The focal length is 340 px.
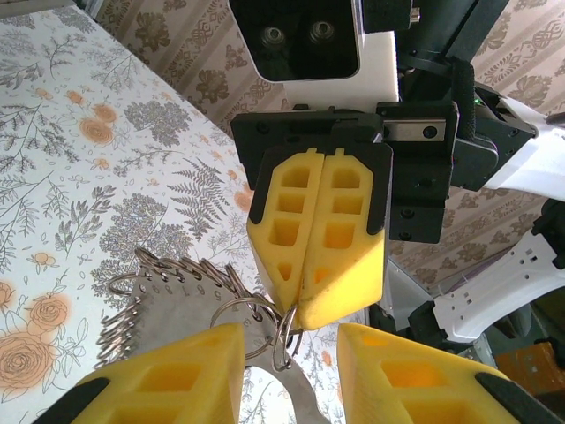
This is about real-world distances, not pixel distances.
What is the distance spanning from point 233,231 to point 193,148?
6.14 inches

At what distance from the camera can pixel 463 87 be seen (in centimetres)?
20.5

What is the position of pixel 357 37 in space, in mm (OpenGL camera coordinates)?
(25, 61, -119)

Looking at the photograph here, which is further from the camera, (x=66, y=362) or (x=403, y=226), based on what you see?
(x=66, y=362)

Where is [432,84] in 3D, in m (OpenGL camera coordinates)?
(0.094, 0.082, -0.219)

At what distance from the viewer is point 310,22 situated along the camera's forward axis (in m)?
0.116

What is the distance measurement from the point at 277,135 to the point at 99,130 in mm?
375

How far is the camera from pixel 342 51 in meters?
0.124

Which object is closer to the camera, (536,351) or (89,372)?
(89,372)

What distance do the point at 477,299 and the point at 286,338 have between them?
0.456 meters

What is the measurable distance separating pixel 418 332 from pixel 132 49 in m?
0.725

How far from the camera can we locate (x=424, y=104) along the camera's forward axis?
0.150 m

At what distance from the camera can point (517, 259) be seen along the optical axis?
0.430m

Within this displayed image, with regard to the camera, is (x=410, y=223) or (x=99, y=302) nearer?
(x=410, y=223)

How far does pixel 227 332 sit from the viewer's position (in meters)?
0.083

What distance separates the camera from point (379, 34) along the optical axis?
0.412 ft

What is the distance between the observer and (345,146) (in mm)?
137
